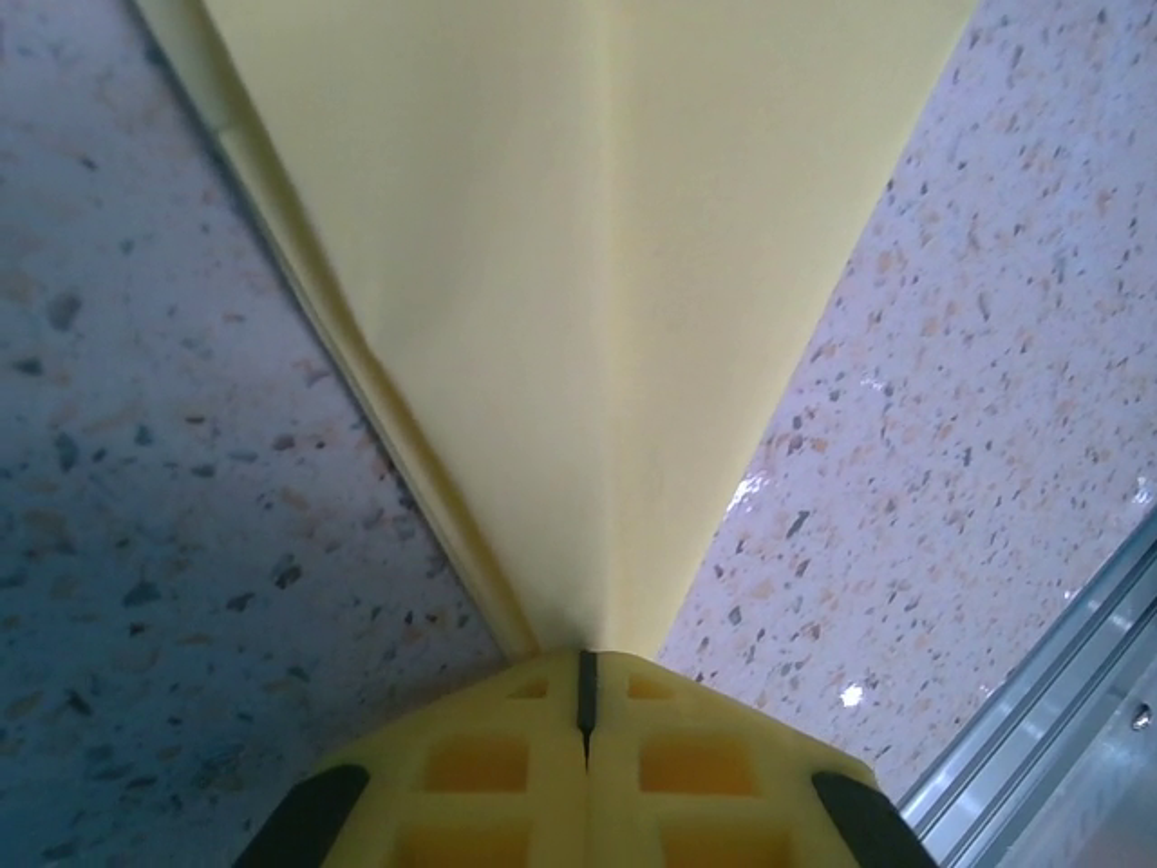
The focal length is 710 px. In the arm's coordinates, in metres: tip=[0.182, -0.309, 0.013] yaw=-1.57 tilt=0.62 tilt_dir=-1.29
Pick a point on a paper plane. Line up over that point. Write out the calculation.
Paper plane: at (597, 272)
Spot straight below the gripper: (571, 676)
Gap right in the picture ≈ 0.002 m
Gap up in the picture ≈ 0.054 m
Picture right, in the arm's axes = (cos(yaw), sin(yaw)) = (cos(-1.57), sin(-1.57)) = (0.001, -1.000)
Picture up, in the arm's axes = (-sin(yaw), cos(yaw)) = (1.000, 0.001)
Move = gap right · picture right + gap up · picture up = 0.002 · (0.001, -1.000) + 0.054 · (1.000, 0.001) = (0.054, -0.002) m
Target = tip + move = (0.182, -0.309) + (0.054, -0.002) = (0.236, -0.311) m
Distance to move = √(0.054² + (-0.002)²) = 0.054 m
Already lined up (within 0.02 m)? 0.054 ≥ 0.02, so no
